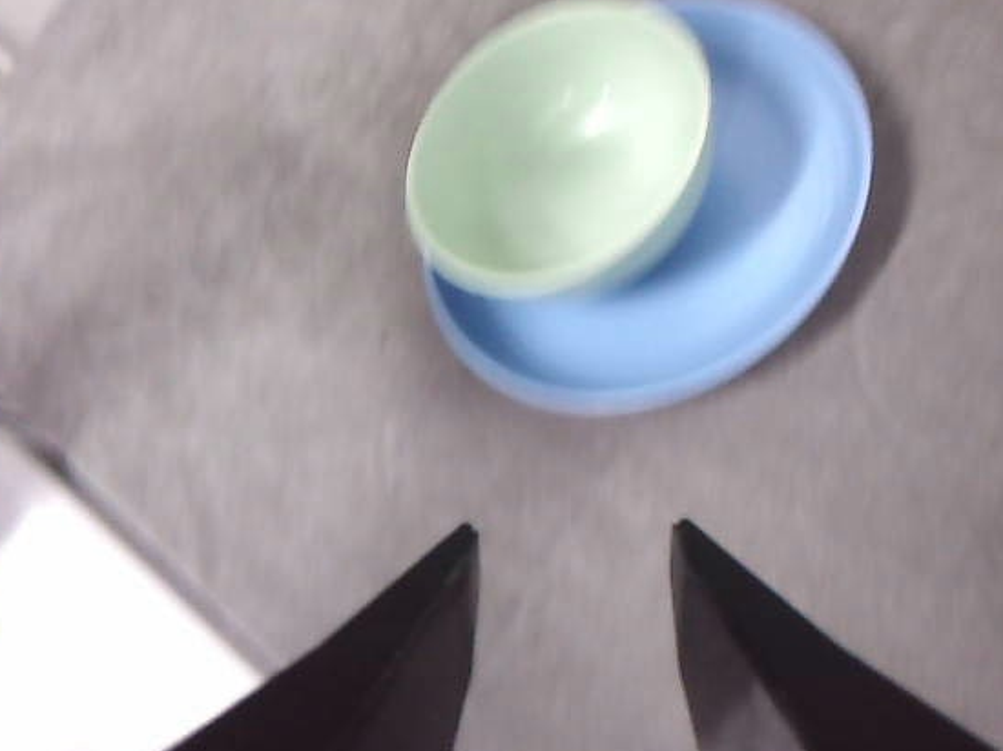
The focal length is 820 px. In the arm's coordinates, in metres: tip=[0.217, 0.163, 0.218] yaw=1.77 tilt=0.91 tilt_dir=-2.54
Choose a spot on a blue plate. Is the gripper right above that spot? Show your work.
Blue plate: at (655, 341)
Going straight down, the gripper lands at: (821, 663)
Offset right in the image ≈ -0.051 m
Offset up in the image ≈ 0.128 m
Image right, in the arm's axes = (cos(yaw), sin(yaw)) = (cos(1.77), sin(1.77)) = (-0.198, 0.980)
Image up, in the arm's axes = (-sin(yaw), cos(yaw)) = (-0.980, -0.198)
Move = offset right * image right + offset up * image up = -0.051 * (-0.198, 0.980) + 0.128 * (-0.980, -0.198) = (-0.115, -0.075) m
New position = tip + move = (0.217, 0.163) + (-0.115, -0.075) = (0.102, 0.088) m
Length of the move = sqrt((-0.115)^2 + (-0.075)^2) = 0.137 m
Lined up (within 0.02 m)? 0.137 >= 0.02, so no
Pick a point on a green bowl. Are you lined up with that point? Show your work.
Green bowl: at (558, 168)
Going straight down, the gripper lands at: (821, 663)
Offset right in the image ≈ -0.092 m
Offset up in the image ≈ 0.223 m
Image right, in the arm's axes = (cos(yaw), sin(yaw)) = (cos(1.77), sin(1.77)) = (-0.198, 0.980)
Image up, in the arm's axes = (-sin(yaw), cos(yaw)) = (-0.980, -0.198)
Move = offset right * image right + offset up * image up = -0.092 * (-0.198, 0.980) + 0.223 * (-0.980, -0.198) = (-0.200, -0.134) m
New position = tip + move = (0.217, 0.163) + (-0.200, -0.134) = (0.017, 0.029) m
Length of the move = sqrt((-0.200)^2 + (-0.134)^2) = 0.241 m
Lined up (within 0.02 m)? 0.241 >= 0.02, so no
